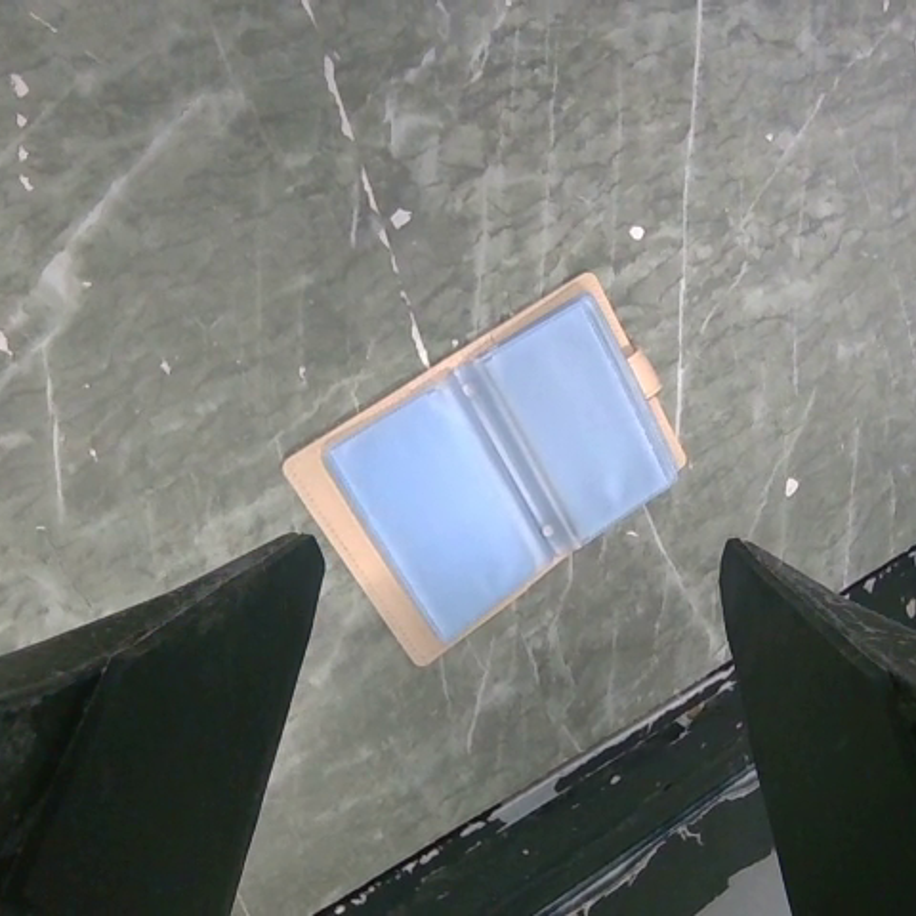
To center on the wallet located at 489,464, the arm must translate left.
